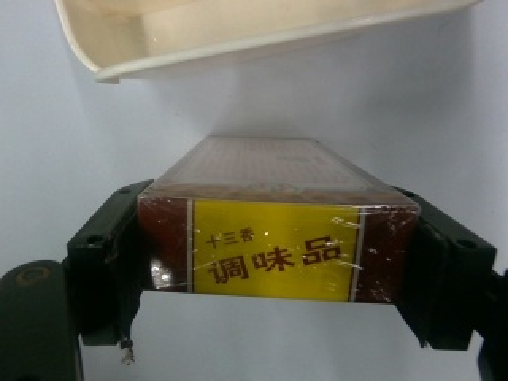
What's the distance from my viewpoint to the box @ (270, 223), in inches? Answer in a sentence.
From where the picture was taken, the box @ (270, 223) is about 2.9 inches away.

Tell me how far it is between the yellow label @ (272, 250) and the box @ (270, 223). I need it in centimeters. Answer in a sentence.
A straight line from the yellow label @ (272, 250) to the box @ (270, 223) would be 0.6 centimeters long.

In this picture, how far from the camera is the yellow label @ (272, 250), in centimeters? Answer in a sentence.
The camera is separated from the yellow label @ (272, 250) by 7.4 centimeters.

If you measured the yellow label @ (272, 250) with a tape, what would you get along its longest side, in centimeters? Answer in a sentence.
The real-world length of the yellow label @ (272, 250) comes to approximately 3.6 centimeters.

